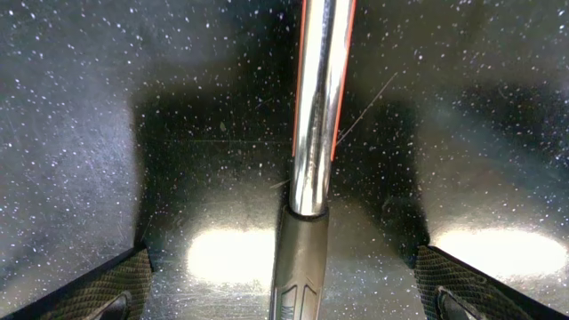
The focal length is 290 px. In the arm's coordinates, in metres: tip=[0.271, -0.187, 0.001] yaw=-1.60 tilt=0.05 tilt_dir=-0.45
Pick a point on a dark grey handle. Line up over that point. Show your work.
Dark grey handle: pixel (298, 268)
Going straight down, the gripper lands at: (283, 252)
Gap right in the image ≈ 0.004 m
Gap up in the image ≈ 0.005 m (as if seen from straight overhead; perspective puts the point's pixel below the landing spot)
Image right, in the arm's axes = (cos(yaw), sin(yaw)) = (cos(-1.60), sin(-1.60)) = (-0.029, -1.000)
Image up, in the arm's axes = (-sin(yaw), cos(yaw)) = (1.000, -0.029)
Move = gap right · image right + gap up · image up = 0.004 · (-0.029, -1.000) + 0.005 · (1.000, -0.029) = (0.005, -0.004) m
New position = tip + move = (0.271, -0.187) + (0.005, -0.004) = (0.276, -0.191) m
Length of the move = √(0.005² + (-0.004)²) = 0.006 m
Lined up before moving (within 0.02 m)? 0.006 < 0.02, so yes
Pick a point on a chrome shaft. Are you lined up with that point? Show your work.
Chrome shaft: pixel (316, 99)
Going straight down, the gripper lands at: (283, 252)
Gap right in the image ≈ 0.006 m
Gap up in the image ≈ 0.054 m
Image right, in the arm's axes = (cos(yaw), sin(yaw)) = (cos(-1.60), sin(-1.60)) = (-0.029, -1.000)
Image up, in the arm's axes = (-sin(yaw), cos(yaw)) = (1.000, -0.029)
Move = gap right · image right + gap up · image up = 0.006 · (-0.029, -1.000) + 0.054 · (1.000, -0.029) = (0.054, -0.008) m
New position = tip + move = (0.271, -0.187) + (0.054, -0.008) = (0.325, -0.195) m
Length of the move = √(0.054² + (-0.008)²) = 0.055 m
Lined up (within 0.02 m)? 0.055 ≥ 0.02, so no
